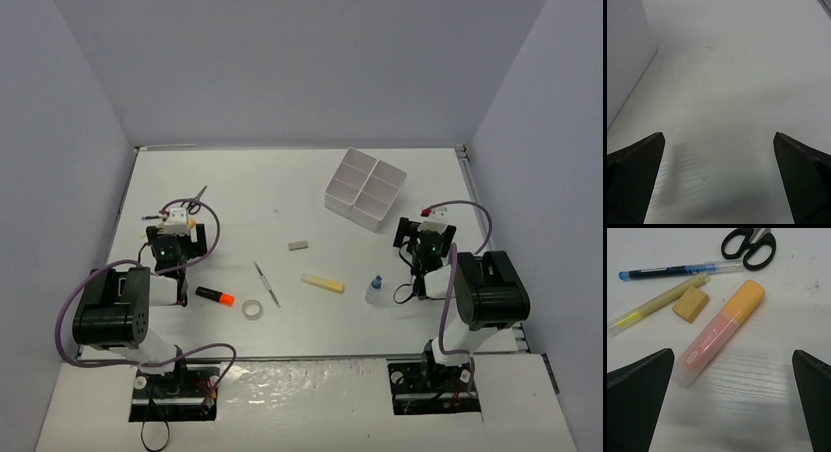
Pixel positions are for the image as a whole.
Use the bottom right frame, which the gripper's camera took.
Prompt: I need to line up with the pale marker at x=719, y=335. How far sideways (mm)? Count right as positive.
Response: -13

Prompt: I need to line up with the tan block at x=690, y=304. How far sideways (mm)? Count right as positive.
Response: -44

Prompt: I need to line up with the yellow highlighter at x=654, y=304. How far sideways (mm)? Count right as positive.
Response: -83

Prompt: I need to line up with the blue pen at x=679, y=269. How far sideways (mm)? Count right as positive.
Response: -61

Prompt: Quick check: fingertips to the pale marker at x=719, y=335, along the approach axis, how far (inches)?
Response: 1.2

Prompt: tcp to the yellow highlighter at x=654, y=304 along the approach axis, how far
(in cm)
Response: 7.1

